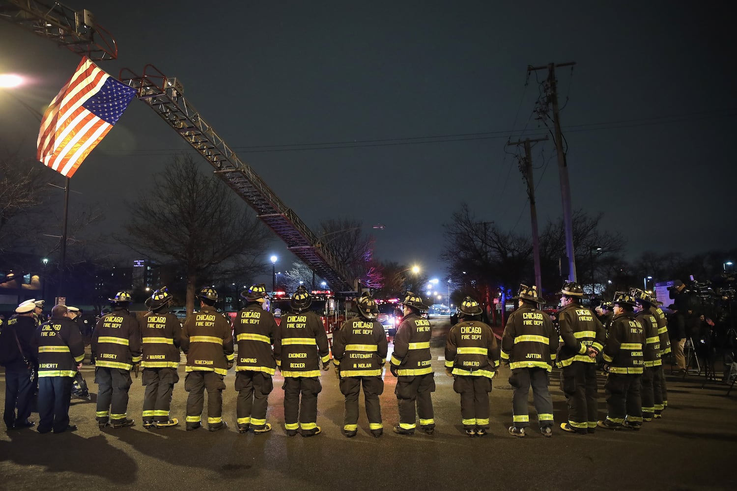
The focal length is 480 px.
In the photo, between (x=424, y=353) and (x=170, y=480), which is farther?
(x=424, y=353)

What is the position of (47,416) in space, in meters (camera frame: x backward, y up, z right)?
(-6.95, -2.45, -4.61)

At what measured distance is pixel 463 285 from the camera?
159 feet

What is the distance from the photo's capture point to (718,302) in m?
12.7

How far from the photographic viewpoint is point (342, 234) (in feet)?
161

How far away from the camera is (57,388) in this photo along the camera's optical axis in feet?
23.2

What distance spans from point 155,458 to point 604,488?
4.92m

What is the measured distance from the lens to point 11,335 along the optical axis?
736cm

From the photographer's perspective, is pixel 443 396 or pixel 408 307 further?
pixel 443 396

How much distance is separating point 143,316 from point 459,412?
5.39m

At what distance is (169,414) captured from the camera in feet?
26.6

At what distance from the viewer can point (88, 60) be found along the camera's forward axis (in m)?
11.2

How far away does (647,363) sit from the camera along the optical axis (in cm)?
748

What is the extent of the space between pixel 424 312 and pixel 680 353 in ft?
27.4

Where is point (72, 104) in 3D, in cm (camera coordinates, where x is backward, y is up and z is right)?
(-1102, 321, -675)

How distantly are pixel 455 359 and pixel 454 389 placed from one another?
401 millimetres

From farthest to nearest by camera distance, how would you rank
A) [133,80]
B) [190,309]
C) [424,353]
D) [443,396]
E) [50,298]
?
[50,298]
[190,309]
[133,80]
[443,396]
[424,353]

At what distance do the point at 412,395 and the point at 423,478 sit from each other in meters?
1.74

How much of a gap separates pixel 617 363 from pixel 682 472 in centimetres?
201

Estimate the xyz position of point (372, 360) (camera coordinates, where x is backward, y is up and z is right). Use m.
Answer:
(-6.81, -1.62, 0.05)

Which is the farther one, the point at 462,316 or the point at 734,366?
the point at 734,366

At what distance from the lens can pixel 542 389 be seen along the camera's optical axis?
6715 mm

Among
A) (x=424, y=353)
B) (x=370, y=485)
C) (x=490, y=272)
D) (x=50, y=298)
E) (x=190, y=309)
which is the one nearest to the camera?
(x=370, y=485)
